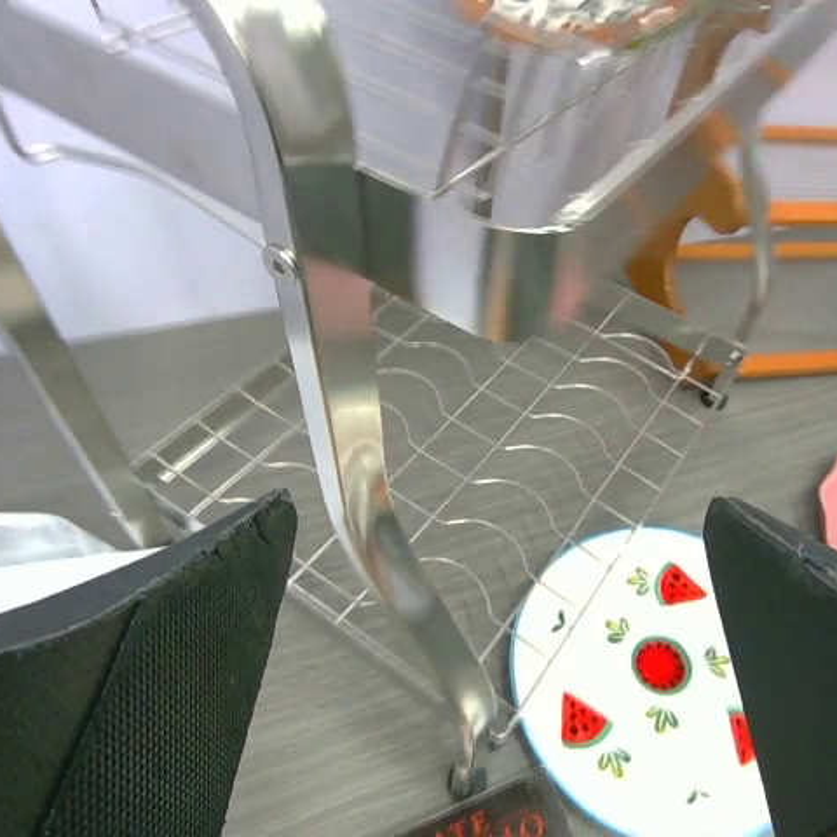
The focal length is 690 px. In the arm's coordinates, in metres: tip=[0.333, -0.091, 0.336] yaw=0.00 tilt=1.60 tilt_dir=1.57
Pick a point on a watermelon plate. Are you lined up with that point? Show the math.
Watermelon plate: at (651, 672)
Where the gripper would land if lowered vertically: (467, 816)
Gap right in the image ≈ 0.117 m
Gap up in the image ≈ 0.089 m
Image right, in the arm's axes = (cos(yaw), sin(yaw)) = (cos(0.00), sin(0.00)) = (1.000, 0.000)
Image up, in the arm's axes = (-sin(yaw), cos(yaw)) = (0.000, 1.000)
Move = gap right * image right + gap up * image up = 0.117 * (1.000, 0.000) + 0.089 * (0.000, 1.000) = (0.117, 0.089) m
Target = tip + move = (0.333, -0.091) + (0.117, 0.089) = (0.450, -0.002) m
Distance to move = sqrt(0.117^2 + 0.089^2) = 0.147 m
Lined up (within 0.02 m)? 0.147 >= 0.02, so no
